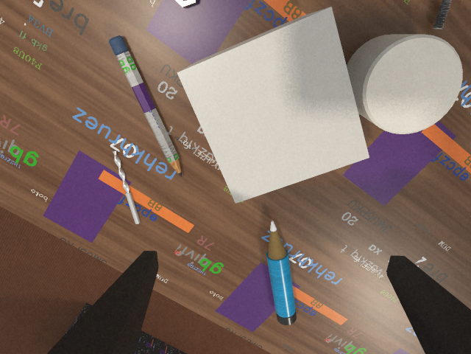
Input: Would you say the marker at pixel (280, 279) or the spot at (438, 112) is farther from the camera?
Output: the marker at pixel (280, 279)
Input: How much is the distance from the marker at pixel (280, 279) to the cylinder at pixel (405, 81)? Answer in centimetres. Roughly is fine.
Output: 15 cm
Input: If I'm looking through this camera, how far away is the spot at (265, 88)? Answer in centimetres. Roughly is fine.
Output: 14 cm
Input: Is the distance from the camera to the pencil at pixel (145, 101) smaller than the distance from the camera to the cylinder at pixel (405, 81)? (Y/N)
Output: N
Input: Depth to the cube at pixel (278, 106), please. Answer in centimetres. Roughly is fine.
Output: 14 cm
